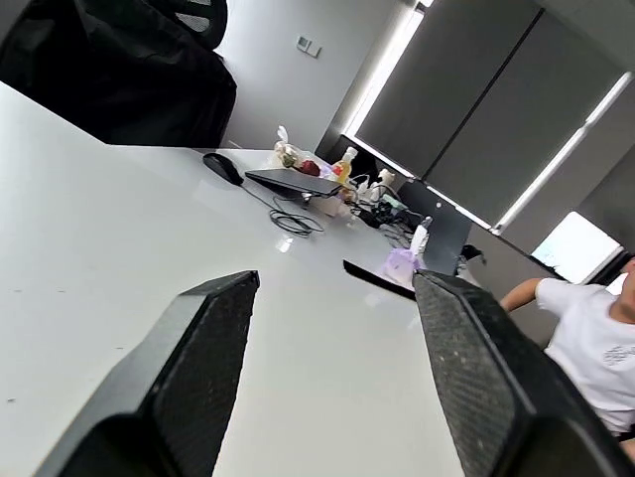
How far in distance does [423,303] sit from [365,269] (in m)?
0.622

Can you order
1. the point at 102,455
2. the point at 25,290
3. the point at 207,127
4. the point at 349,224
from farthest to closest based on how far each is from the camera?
the point at 349,224 > the point at 207,127 > the point at 25,290 > the point at 102,455

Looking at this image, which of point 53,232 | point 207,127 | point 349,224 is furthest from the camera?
point 349,224

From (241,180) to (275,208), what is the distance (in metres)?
0.103

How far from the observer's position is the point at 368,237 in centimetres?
99.6

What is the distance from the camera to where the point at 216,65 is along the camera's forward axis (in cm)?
71.0

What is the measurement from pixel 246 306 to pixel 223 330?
0.017 metres

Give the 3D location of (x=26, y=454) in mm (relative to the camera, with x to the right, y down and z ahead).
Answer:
(-160, 104, 155)

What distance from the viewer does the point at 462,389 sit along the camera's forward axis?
0.221ft

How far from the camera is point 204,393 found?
0.215 feet

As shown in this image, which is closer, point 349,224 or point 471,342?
point 471,342

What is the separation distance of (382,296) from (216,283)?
56.9 centimetres

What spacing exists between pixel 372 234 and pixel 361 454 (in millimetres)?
856

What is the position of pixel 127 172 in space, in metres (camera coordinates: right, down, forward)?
(-0.313, -0.135, 0.470)

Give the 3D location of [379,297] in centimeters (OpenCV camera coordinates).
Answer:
(10.5, 7.9, 61.3)

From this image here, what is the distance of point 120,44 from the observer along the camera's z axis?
616mm

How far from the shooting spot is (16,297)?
220 millimetres

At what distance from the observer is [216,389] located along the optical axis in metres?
0.071

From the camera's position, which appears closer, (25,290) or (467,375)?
(467,375)

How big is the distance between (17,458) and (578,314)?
136.5 centimetres

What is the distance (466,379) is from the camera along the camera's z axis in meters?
0.066

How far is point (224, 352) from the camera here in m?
0.077

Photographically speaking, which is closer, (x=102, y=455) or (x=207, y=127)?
(x=102, y=455)
